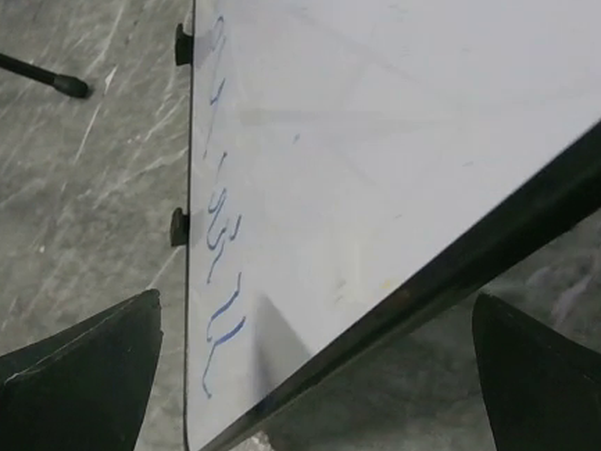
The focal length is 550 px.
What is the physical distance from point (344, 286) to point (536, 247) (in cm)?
4.6

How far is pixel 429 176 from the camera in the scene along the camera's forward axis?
0.257 feet

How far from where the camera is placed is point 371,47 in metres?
0.103

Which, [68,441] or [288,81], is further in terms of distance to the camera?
[288,81]

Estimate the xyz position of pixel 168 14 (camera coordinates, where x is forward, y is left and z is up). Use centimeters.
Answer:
(47.6, 11.2, 18.0)

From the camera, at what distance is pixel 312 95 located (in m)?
0.134

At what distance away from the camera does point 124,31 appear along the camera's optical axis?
0.514 metres

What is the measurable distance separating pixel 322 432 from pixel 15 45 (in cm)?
61.2

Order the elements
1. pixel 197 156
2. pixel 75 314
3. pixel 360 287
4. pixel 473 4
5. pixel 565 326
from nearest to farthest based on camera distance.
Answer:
pixel 473 4, pixel 360 287, pixel 565 326, pixel 197 156, pixel 75 314

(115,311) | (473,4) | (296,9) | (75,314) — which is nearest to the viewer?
(473,4)

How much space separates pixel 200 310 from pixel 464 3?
21.3 cm

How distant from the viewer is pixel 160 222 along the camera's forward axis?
38.7 cm

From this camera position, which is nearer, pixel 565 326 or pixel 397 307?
pixel 397 307

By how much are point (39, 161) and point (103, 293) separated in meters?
0.196

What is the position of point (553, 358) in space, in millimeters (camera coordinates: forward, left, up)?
(95, -45, -24)

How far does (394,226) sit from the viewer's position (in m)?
0.087

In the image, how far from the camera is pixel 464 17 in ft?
0.244

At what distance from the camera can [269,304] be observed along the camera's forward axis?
0.496 ft

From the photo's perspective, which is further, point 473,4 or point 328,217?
point 328,217

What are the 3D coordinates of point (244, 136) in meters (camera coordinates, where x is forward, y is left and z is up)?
(0.202, 0.020, 0.032)

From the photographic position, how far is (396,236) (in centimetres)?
8.6

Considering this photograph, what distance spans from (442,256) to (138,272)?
337 mm

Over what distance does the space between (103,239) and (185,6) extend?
0.672ft
